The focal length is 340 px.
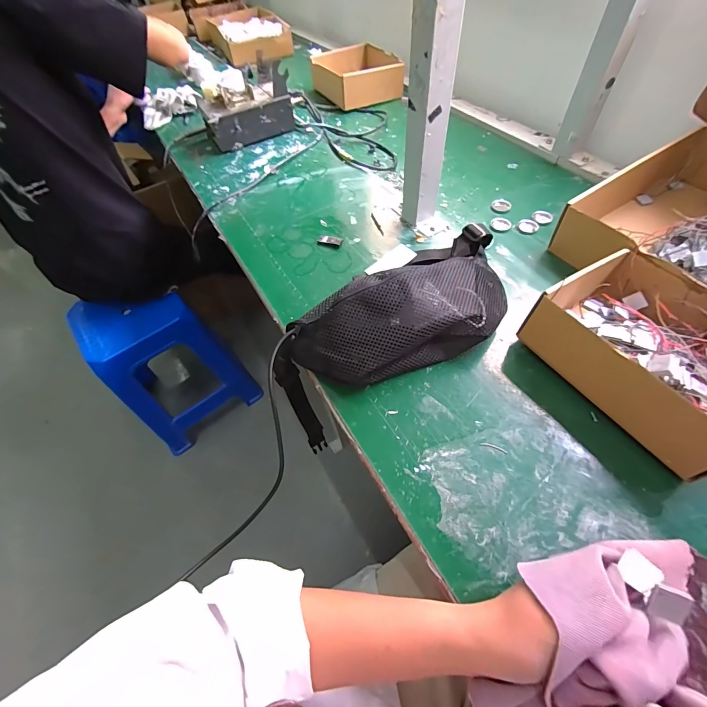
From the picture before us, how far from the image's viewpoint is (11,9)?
0.553 metres

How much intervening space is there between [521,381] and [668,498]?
0.160 metres

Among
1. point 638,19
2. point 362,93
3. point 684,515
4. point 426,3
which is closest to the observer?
point 684,515

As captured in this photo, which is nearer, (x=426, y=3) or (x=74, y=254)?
(x=426, y=3)

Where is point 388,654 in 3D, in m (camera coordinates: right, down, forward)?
(0.025, 0.219, 0.250)

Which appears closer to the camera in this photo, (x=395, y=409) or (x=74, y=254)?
(x=395, y=409)

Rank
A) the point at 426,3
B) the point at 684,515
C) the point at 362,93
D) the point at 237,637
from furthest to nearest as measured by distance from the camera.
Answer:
the point at 362,93 → the point at 426,3 → the point at 684,515 → the point at 237,637

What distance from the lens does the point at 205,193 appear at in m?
0.678

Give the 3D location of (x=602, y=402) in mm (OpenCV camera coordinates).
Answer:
(253, 50, 350)

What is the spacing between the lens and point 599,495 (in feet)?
1.052

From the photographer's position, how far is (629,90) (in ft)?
1.967

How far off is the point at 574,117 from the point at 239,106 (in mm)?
652

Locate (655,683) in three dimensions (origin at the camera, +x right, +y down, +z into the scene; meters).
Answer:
(0.175, 0.191, 0.200)

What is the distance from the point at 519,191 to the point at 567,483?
0.517 meters

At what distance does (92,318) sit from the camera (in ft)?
3.197

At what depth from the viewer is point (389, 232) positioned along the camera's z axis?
563mm

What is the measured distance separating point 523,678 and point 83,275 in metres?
1.169

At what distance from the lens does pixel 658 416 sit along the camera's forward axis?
31.1cm

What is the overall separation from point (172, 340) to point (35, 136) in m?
0.494

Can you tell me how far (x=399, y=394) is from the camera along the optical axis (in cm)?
39.1

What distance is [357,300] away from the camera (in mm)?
378

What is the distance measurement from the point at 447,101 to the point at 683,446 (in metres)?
0.454

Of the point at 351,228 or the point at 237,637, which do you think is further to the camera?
the point at 351,228
